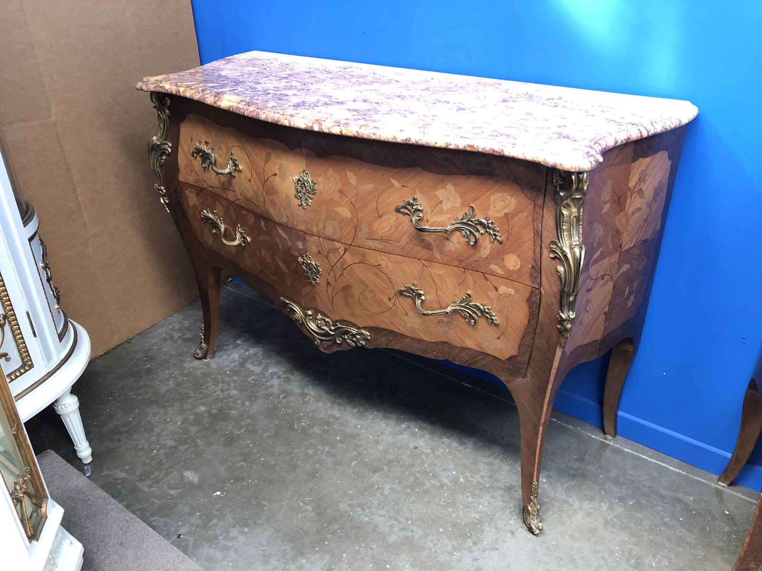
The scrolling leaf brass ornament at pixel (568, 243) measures seven centimetres across.
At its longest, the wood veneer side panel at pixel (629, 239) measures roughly fifty-four centimetres.
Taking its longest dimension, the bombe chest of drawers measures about one hundred twenty-two centimetres.
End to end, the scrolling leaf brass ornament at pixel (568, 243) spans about thirty-five centimetres.
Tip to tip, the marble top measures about one hundred twenty-eight centimetres.
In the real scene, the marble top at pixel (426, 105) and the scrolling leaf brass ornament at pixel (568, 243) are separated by fifty-one centimetres, point to point.
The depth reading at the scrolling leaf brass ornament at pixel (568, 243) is one hundred seventy-seven centimetres.
